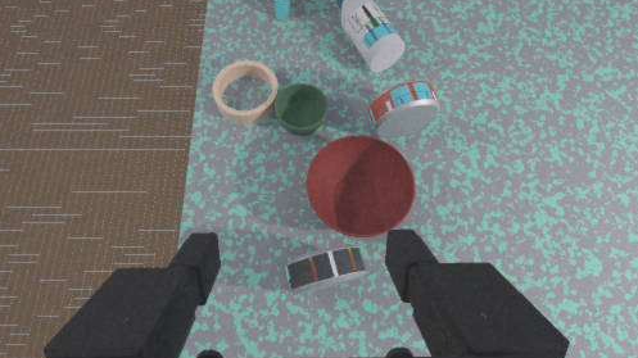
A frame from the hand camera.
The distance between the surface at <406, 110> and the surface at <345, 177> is 11.1 cm.
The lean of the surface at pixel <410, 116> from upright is 0 deg.
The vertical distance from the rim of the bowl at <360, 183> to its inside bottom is 4.4 cm.
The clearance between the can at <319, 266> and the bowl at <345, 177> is 1.1 cm.
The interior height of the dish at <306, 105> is 2.8 cm.
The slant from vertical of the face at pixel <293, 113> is 90 deg.
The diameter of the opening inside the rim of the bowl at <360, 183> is 12.4 cm.
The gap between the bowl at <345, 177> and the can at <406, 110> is 1.6 cm.
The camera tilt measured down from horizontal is 68 deg.
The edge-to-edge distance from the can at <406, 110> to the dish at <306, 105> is 5.2 cm.
